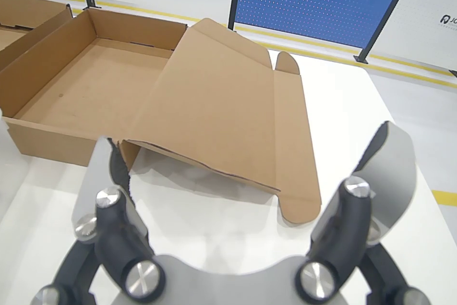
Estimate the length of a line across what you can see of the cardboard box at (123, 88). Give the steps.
Physical size ≈ 48.0 cm
Edges: (15, 60), (309, 136)
Apparent size = √((309 - 15)² + (136 - 60)²) = 304 px
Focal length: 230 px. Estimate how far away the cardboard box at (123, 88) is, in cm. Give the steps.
Distance = focal length × physical size / apparent size = 230 × 48.0 / 304 = 36.3 cm
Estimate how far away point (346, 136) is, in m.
0.415
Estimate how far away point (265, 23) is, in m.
2.400
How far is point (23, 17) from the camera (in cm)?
46.2
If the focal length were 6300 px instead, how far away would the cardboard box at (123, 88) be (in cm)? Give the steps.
Distance = focal length × physical size / apparent size = 6300 × 48.0 / 304 = 994.7 cm
